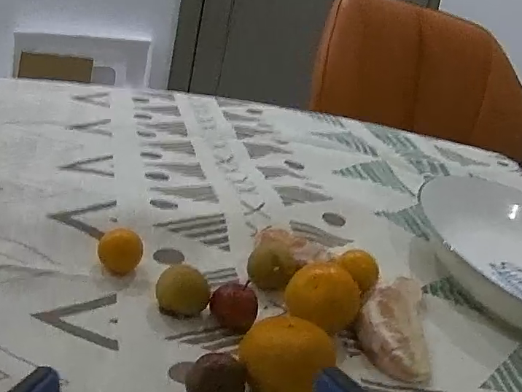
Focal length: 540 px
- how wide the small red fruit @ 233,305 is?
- approximately 0.025 m
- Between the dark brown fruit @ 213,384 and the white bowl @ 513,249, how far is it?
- approximately 0.321 m
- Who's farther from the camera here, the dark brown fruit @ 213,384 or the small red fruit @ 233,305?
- the small red fruit
